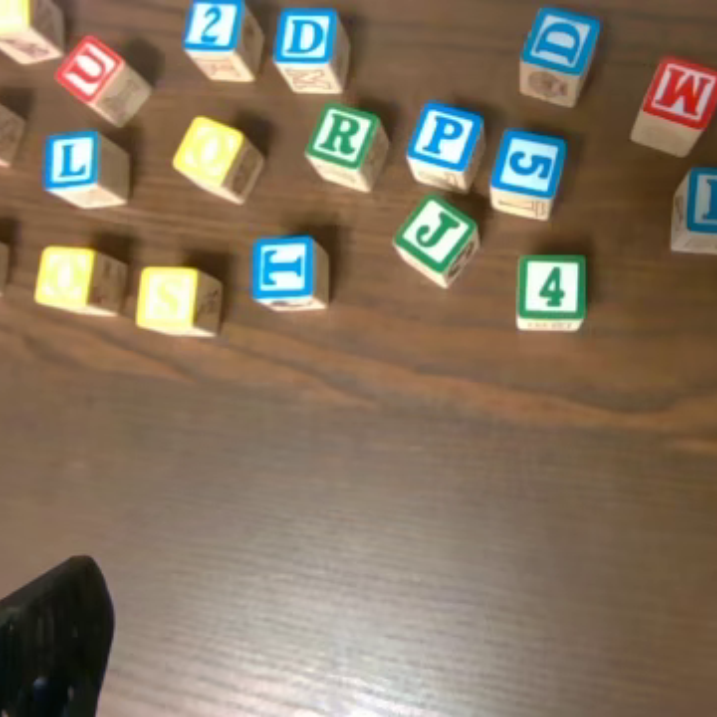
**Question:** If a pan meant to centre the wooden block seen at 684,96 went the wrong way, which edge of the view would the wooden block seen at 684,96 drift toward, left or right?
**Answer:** right

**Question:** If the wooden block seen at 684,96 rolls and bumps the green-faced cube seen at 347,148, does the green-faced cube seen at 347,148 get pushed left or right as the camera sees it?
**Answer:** left

